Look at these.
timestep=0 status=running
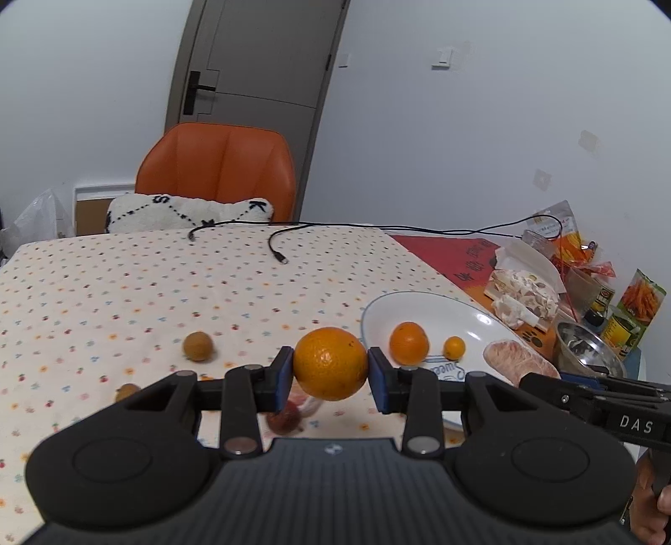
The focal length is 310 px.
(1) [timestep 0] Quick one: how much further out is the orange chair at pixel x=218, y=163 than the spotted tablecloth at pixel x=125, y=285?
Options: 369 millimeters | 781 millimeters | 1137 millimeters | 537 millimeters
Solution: 537 millimeters
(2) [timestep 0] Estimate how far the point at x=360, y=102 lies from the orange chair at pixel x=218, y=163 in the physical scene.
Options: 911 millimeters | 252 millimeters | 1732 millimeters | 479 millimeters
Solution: 911 millimeters
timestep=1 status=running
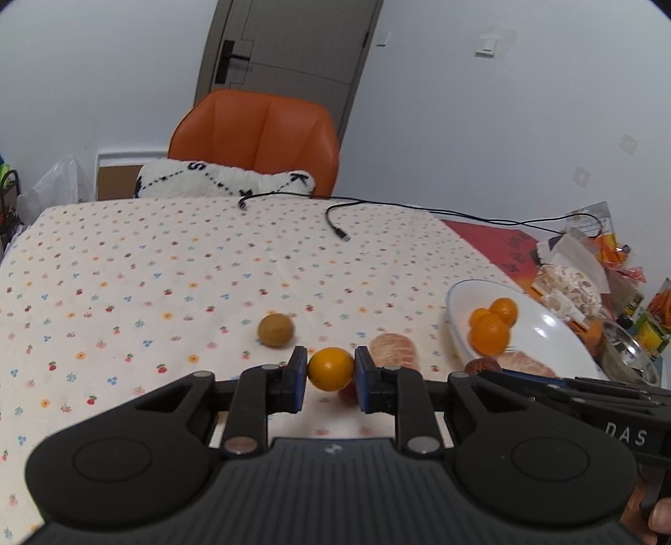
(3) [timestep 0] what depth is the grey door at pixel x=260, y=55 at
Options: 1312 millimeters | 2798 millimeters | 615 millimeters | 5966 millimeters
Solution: 1312 millimeters
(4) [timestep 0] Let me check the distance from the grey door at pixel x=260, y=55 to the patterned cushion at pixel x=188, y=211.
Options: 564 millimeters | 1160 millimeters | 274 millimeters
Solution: 1160 millimeters
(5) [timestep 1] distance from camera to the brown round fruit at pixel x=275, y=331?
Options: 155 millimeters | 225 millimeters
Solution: 225 millimeters
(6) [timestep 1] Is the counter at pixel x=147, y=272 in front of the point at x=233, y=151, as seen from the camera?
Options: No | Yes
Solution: Yes
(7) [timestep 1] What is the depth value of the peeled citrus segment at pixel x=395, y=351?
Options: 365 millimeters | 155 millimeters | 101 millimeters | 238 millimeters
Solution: 238 millimeters
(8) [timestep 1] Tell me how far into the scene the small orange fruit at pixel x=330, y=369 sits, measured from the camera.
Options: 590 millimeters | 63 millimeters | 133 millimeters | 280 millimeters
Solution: 133 millimeters
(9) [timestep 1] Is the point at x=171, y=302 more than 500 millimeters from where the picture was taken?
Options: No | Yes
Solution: No
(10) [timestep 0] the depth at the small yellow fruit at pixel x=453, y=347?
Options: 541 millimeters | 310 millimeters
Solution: 310 millimeters
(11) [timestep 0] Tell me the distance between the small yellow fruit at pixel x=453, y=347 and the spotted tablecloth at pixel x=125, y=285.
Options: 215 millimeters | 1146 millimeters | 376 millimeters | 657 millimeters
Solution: 376 millimeters
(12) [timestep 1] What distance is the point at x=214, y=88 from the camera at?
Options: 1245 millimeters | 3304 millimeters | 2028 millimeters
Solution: 1245 millimeters
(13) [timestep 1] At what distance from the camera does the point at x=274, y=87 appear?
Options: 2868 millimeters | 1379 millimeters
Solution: 1379 millimeters
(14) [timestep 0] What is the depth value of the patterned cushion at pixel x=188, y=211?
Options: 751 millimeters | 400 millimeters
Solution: 751 millimeters
